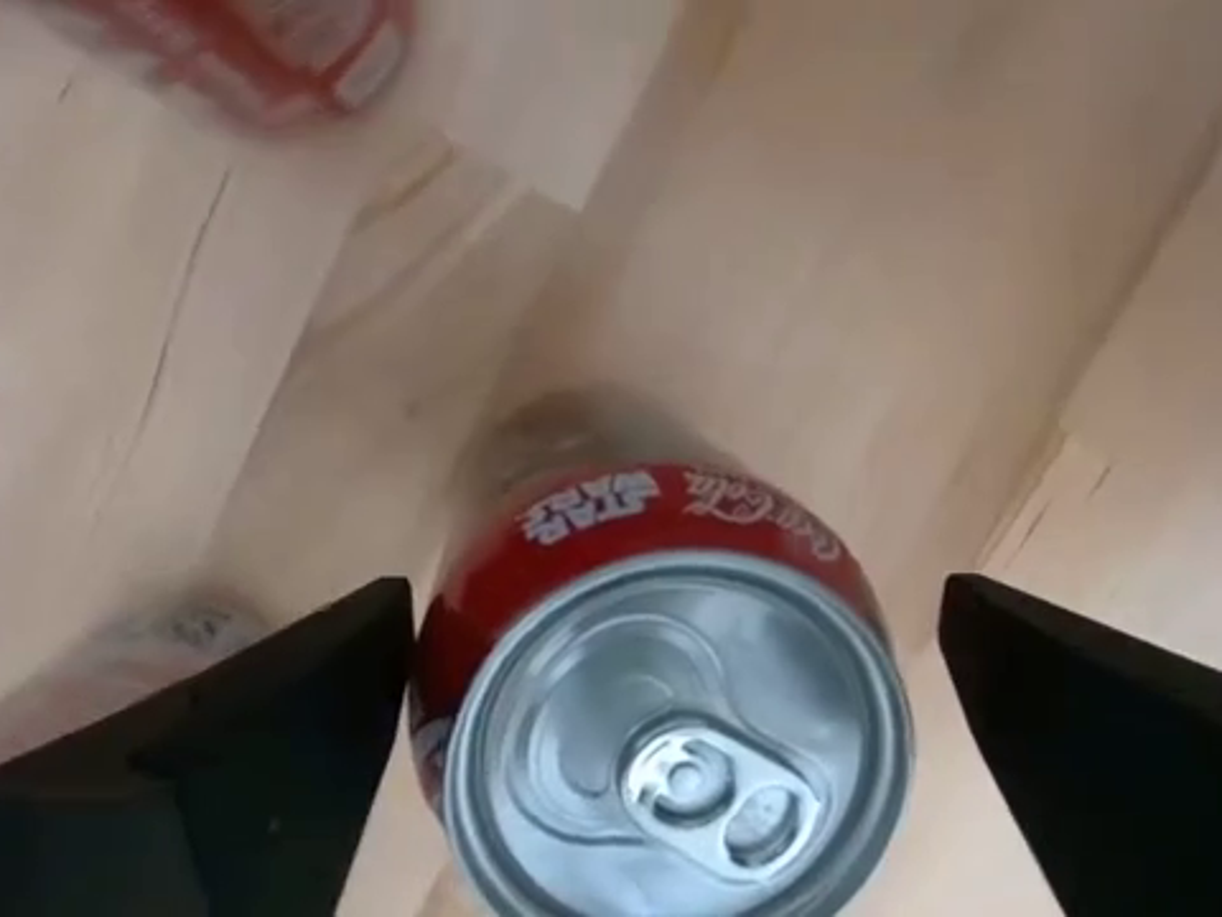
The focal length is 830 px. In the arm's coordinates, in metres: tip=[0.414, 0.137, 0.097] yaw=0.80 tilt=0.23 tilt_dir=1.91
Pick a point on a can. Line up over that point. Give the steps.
Can: pixel (663, 711)
Where the gripper would land: (691, 601)
Error right in the image ≈ -0.007 m
Error up in the image ≈ -0.007 m
Image right, in the arm's axes = (cos(yaw), sin(yaw)) = (cos(0.80), sin(0.80)) = (0.697, 0.717)
Image up, in the arm's axes = (-sin(yaw), cos(yaw)) = (-0.717, 0.697)
Move = error right * image right + error up * image up = -0.007 * (0.697, 0.717) + (-0.007) * (-0.717, 0.697) = (0.000, -0.010) m
Target = tip + move = (0.414, 0.137) + (0.000, -0.010) = (0.414, 0.127) m
Length of the move = sqrt(0.000^2 + (-0.010)^2) = 0.010 m
Already lined up (within 0.02 m)? 0.010 < 0.02, so yes
